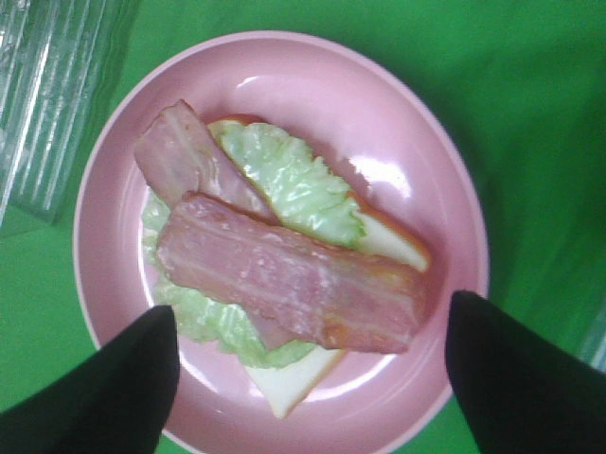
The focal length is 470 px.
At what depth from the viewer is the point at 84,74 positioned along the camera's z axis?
0.29 meters

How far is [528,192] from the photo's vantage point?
0.21 meters

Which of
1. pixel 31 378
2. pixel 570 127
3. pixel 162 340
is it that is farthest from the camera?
pixel 31 378

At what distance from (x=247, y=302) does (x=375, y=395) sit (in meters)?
0.08

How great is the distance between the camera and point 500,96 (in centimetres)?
21.4

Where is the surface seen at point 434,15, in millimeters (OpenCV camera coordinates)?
(61, -90, 221)

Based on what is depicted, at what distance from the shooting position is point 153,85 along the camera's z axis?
0.24 metres

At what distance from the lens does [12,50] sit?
0.30 meters

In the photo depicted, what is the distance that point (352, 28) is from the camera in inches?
9.22

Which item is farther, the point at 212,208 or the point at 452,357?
the point at 212,208

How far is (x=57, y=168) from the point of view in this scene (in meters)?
0.30

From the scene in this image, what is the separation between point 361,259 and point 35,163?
0.22 meters

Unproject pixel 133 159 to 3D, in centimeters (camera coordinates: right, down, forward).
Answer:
(-9.3, -2.8, 26.1)

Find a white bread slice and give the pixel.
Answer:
(289, 382)

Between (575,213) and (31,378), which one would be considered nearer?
(575,213)

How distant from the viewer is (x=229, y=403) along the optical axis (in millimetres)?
256

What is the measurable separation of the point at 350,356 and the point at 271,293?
0.184 feet
